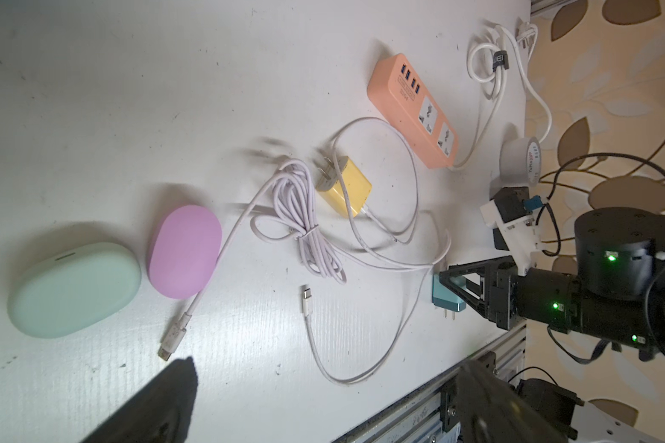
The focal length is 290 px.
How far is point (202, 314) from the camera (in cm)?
22.1
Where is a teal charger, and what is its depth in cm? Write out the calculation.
Pixel: (77, 287)
Endpoints: (59, 255), (88, 325)
Span in the image = √((88 - 59)² + (325 - 255)²) = 76 px
Physical span ≈ 3.9 cm
Depth = focal length × physical span / span in the image = 290 × 3.9 / 76 = 14.9 cm
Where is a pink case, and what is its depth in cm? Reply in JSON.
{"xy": [188, 237], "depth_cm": 18.9}
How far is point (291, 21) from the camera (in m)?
0.260
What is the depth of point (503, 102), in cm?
57.0
